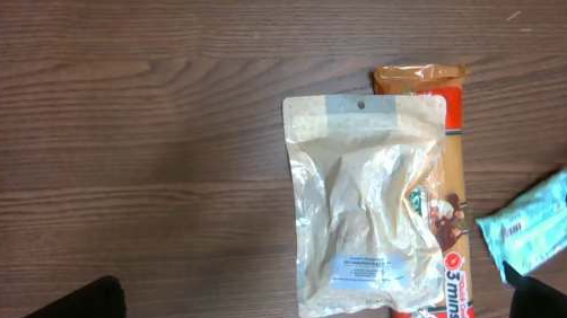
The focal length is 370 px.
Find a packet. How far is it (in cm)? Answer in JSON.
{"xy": [364, 140], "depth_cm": 37.2}
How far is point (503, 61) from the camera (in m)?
0.409
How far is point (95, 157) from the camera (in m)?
0.362
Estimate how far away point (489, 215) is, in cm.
41.3
